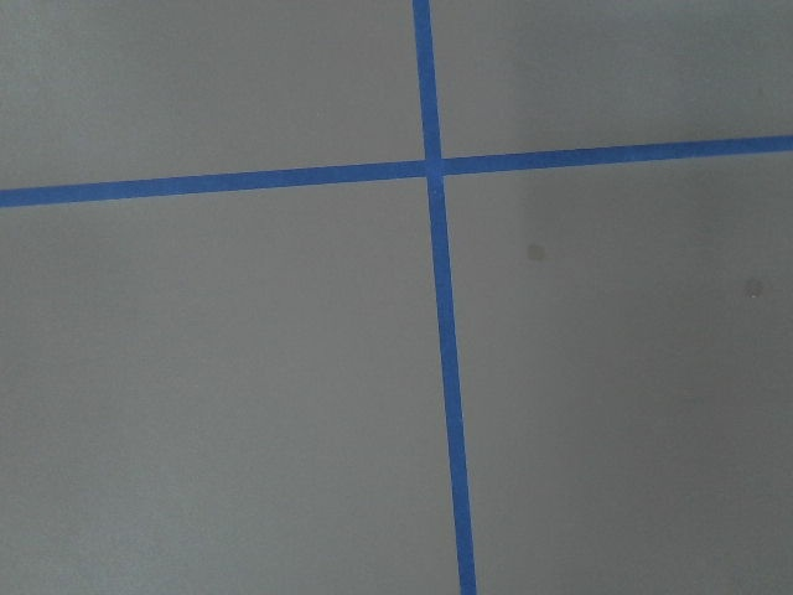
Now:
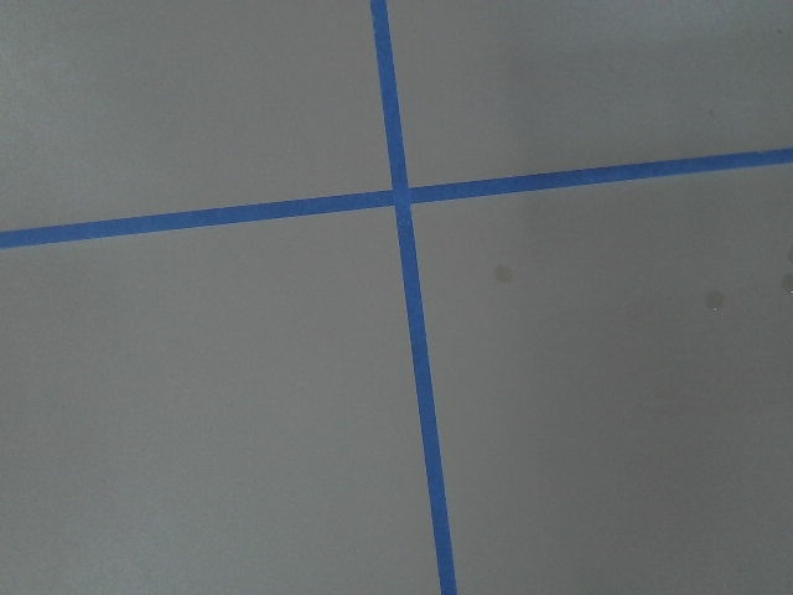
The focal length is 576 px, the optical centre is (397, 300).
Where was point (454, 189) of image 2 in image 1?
[489, 161]
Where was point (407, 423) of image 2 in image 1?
[430, 402]
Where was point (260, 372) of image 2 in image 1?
[282, 344]
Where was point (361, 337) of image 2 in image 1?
[387, 313]
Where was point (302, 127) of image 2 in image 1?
[334, 90]
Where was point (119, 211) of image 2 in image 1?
[140, 172]
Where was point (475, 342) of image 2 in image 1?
[504, 322]
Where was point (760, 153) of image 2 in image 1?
out of view
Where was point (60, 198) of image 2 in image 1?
[79, 156]
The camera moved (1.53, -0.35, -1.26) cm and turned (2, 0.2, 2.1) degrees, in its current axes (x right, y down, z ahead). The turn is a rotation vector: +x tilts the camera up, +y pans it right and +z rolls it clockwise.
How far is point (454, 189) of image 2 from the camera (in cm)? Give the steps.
In image 1: (489, 161)
Lens distortion: small
Without the rotation = (489, 161) rotated by (-2, -0.2, -2.1) degrees = (481, 179)
Parallax in x = 481 - 454 = 27 px
Pixels from centre = 481 - 397 = 84 px
Depth = (focal length * move right - pixels from centre * move ahead) / parallax = (576 * 1.53 - 84 * (-1.26)) / 27 = (881.28 - (-105.84)) / 27 = 987.12 / 27 = 36.6 cm
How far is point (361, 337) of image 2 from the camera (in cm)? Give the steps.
In image 1: (387, 313)
Lens distortion: small
Without the rotation = (387, 313) rotated by (-2, -0.2, -2.1) degrees = (386, 334)
Parallax in x = 386 - 361 = 25 px
Pixels from centre = 386 - 397 = -11 px
Depth = (focal length * move right - pixels from centre * move ahead) / parallax = (576 * 1.53 - (-11) * (-1.26)) / 25 = (881.28 - 13.86) / 25 = 867.42 / 25 = 34.7 cm
